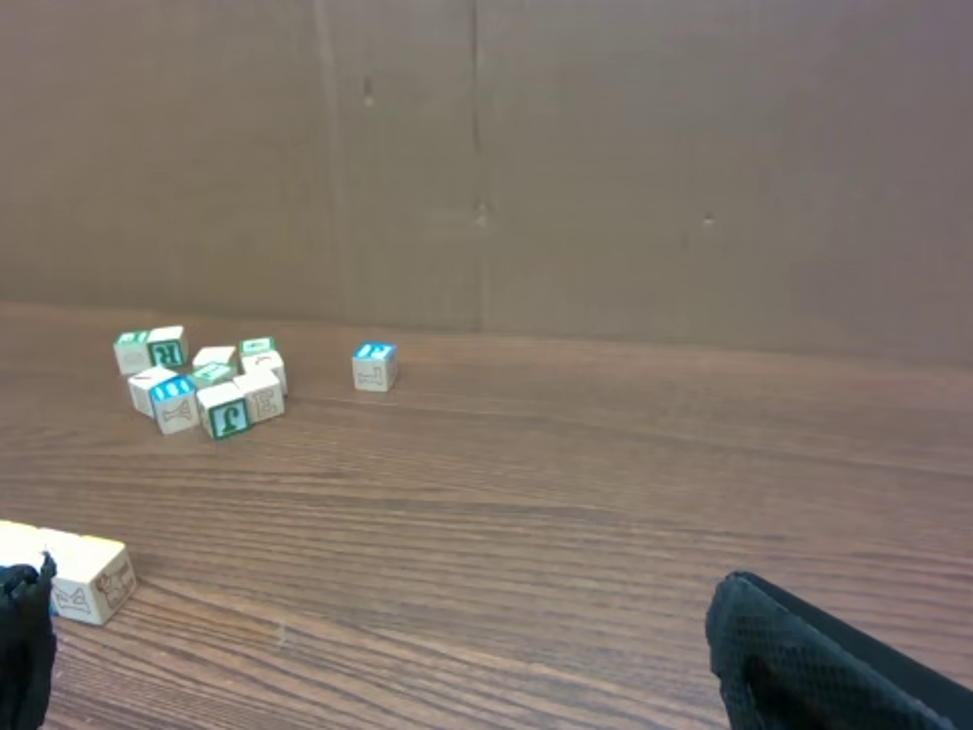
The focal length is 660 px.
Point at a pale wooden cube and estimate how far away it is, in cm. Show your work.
Pixel: (260, 384)
Endpoints: (252, 372), (273, 416)
Size in pixels = √((273 − 252)² + (416 − 372)²) = 49 px
Physical size ≈ 3.8 cm
Distance = focal length × physical size / size in pixels = 660 × 3.8 / 49 = 51.2 cm
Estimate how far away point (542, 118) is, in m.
0.54
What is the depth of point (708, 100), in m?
0.50
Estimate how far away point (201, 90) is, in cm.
64.4
